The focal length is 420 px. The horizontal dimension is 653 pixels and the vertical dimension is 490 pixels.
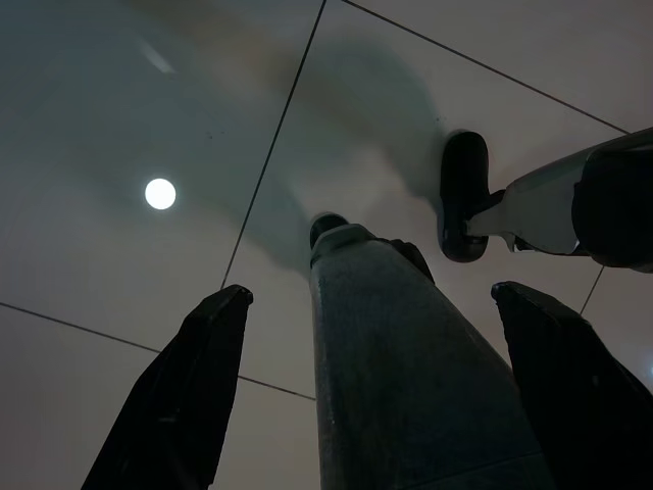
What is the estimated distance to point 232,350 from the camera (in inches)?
3.86

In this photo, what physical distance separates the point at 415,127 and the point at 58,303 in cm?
60.1

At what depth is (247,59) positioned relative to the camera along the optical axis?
22.56 inches

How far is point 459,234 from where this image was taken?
24.47 inches

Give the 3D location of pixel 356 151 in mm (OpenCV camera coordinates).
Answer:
(32, -139, 618)

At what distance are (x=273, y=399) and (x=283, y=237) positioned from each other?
274mm

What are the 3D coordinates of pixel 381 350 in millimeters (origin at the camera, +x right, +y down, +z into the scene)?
(14, 33, 130)

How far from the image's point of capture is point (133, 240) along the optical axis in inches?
23.85

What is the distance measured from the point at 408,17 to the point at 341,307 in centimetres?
55.9

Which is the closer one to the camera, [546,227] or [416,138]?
[546,227]

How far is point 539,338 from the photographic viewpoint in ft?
0.30

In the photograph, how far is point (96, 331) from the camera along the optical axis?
625 millimetres

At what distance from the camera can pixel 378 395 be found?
0.376 feet

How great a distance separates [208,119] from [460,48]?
1.260ft

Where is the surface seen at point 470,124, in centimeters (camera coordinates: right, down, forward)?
(20.8, -18.5, 63.1)

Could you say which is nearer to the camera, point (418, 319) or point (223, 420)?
point (223, 420)

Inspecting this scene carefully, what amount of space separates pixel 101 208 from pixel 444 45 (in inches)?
21.94

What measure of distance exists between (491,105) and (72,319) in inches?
28.24

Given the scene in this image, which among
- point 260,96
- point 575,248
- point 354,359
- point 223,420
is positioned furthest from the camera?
point 260,96

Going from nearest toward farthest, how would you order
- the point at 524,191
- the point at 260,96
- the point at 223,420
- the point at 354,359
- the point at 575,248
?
the point at 223,420 → the point at 354,359 → the point at 575,248 → the point at 524,191 → the point at 260,96

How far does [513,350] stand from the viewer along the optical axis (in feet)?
0.34

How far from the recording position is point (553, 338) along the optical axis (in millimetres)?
85

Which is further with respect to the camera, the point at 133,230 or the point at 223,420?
the point at 133,230
